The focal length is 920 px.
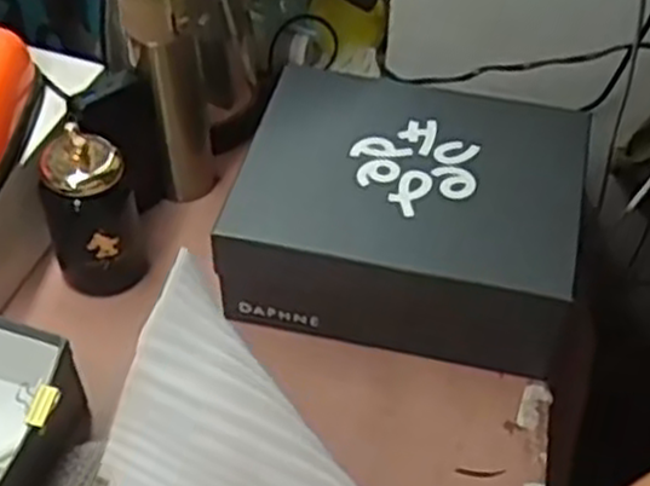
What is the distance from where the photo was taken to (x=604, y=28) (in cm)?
99.6

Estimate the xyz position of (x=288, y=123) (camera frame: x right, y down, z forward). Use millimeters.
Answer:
(-31, -104, 825)

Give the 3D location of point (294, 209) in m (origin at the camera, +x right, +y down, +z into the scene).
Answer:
(-0.024, -0.027, 0.760)

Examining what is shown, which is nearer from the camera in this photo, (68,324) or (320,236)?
(320,236)

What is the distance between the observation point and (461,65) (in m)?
1.04

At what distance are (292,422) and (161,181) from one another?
0.48 m

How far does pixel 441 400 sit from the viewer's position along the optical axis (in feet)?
2.59

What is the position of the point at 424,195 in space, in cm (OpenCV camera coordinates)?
(8.5, -4.0, 78.9)

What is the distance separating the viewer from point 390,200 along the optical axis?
2.594ft

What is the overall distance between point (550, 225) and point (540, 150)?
0.10m

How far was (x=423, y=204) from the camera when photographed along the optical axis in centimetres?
78.5

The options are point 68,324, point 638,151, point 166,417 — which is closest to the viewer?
point 166,417

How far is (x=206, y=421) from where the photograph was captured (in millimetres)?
511

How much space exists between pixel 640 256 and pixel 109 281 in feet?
1.96

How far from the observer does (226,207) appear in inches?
29.77

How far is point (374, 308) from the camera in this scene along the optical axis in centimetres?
78.4

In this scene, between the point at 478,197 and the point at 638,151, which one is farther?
the point at 638,151

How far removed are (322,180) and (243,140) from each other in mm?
203

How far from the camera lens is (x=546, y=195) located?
0.80 m

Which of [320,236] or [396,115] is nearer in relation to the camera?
[320,236]

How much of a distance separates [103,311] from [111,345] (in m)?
0.03

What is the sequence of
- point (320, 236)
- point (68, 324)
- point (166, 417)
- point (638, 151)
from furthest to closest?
1. point (638, 151)
2. point (68, 324)
3. point (320, 236)
4. point (166, 417)

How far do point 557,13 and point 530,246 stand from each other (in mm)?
316
